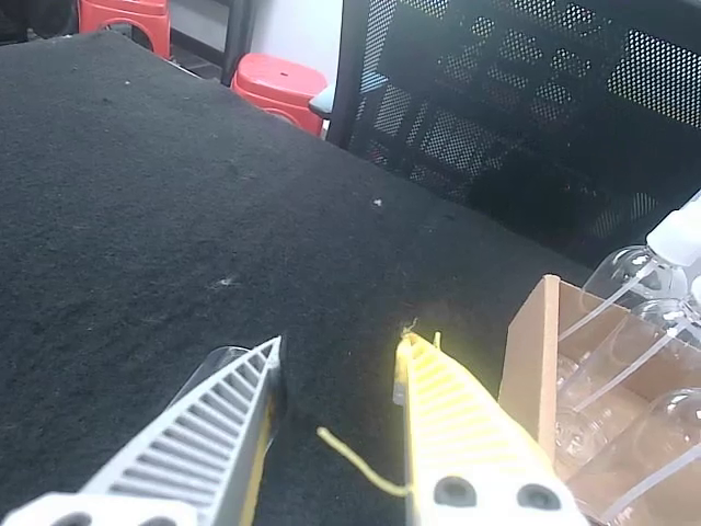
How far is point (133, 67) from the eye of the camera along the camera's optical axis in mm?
420

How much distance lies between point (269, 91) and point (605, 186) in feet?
2.351

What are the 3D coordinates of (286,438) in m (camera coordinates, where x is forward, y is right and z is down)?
(0.216, -0.023, 0.079)

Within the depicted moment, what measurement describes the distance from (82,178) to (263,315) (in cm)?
14.2

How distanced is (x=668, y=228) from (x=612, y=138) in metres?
0.304

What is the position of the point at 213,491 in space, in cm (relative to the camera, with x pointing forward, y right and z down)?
(7.9, -2.0, 3.7)

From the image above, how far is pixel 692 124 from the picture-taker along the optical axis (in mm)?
454

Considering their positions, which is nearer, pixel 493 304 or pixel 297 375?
pixel 297 375

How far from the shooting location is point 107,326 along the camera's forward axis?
0.229m

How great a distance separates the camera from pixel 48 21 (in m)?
1.156

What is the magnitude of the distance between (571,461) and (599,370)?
51mm

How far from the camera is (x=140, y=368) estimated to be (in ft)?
0.717

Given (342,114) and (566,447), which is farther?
(342,114)

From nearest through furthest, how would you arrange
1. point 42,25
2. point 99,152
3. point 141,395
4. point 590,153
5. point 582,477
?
point 141,395, point 582,477, point 99,152, point 590,153, point 42,25

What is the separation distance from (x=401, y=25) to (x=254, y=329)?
0.376 m

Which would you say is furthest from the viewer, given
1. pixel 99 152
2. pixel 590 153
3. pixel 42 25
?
pixel 42 25

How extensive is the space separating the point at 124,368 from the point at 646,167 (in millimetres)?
500

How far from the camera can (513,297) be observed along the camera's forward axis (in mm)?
338

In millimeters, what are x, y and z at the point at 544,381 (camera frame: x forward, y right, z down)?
(221, 91, 55)

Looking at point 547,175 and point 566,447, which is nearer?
point 566,447

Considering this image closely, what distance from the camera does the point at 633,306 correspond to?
24.5 cm

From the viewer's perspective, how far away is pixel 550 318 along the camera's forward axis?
0.251m

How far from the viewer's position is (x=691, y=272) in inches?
8.65
